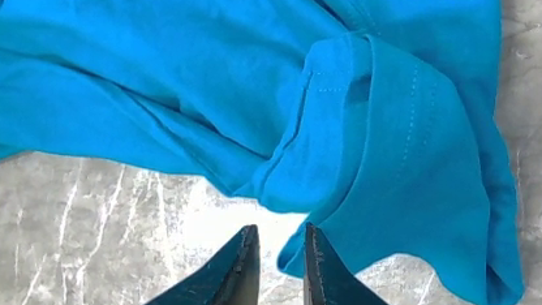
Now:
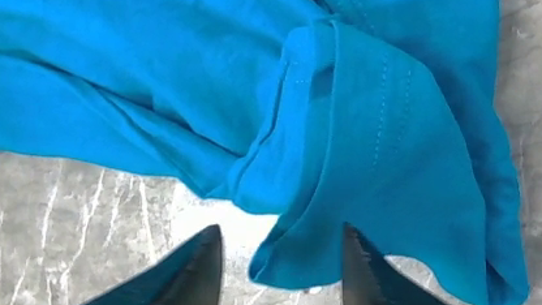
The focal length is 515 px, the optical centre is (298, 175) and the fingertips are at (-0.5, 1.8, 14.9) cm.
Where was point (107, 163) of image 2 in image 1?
[135, 162]
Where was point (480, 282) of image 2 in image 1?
[480, 281]
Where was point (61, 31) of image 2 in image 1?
[94, 40]
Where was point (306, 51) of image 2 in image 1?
[332, 62]
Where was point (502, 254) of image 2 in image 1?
[499, 256]
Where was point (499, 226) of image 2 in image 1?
[498, 229]
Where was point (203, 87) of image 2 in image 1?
[229, 93]
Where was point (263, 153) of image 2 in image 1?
[288, 155]
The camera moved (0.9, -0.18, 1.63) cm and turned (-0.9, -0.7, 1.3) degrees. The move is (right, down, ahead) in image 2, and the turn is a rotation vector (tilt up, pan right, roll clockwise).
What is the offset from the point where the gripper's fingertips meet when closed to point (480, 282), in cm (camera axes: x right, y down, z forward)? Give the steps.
In image 1: (480, 281)
Lens distortion: small
Without the rotation = (480, 281) rotated by (0.9, 0.7, -1.3) degrees = (489, 269)
Parallax in y = 269 - 282 = -13 px
Pixels from centre = 269 - 175 = 94 px
Depth = (focal length * move down - pixels from centre * move ahead) / parallax = (515 * (-0.18) - 94 * 1.63) / (-13) = (-92.7 - 153.22) / (-13) = -245.92 / (-13) = 18.9 cm
Right of the camera = (x - centre x) * depth / focal length = (480 - 298) * 18.9 / 515 = 6.7 cm
Down from the camera = (y - centre y) * depth / focal length = (282 - 175) * 18.9 / 515 = 3.9 cm
From the fingertips = (right, down, depth) - fingertips = (6.7, 3.9, 18.9) - (-0.5, 1.8, 14.9) = (7.2, 2.1, 4.0) cm
Between the fingers? no
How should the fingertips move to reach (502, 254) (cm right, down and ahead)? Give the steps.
In image 1: (499, 256)
Lens distortion: small
Without the rotation = (499, 256) rotated by (0.9, 0.7, -1.3) degrees = (508, 243)
Parallax in y = 243 - 254 = -11 px
Pixels from centre = 243 - 175 = 68 px
Depth = (focal length * move down - pixels from centre * move ahead) / parallax = (515 * (-0.18) - 68 * 1.63) / (-11) = (-92.7 - 110.84) / (-11) = -203.54 / (-11) = 18.5 cm
Right of the camera = (x - centre x) * depth / focal length = (502 - 298) * 18.5 / 515 = 7.3 cm
Down from the camera = (y - centre y) * depth / focal length = (254 - 175) * 18.5 / 515 = 2.8 cm
From the fingertips = (right, down, depth) - fingertips = (7.3, 2.8, 18.5) - (-0.5, 1.8, 14.9) = (7.8, 1.0, 3.6) cm
Between the fingers? no
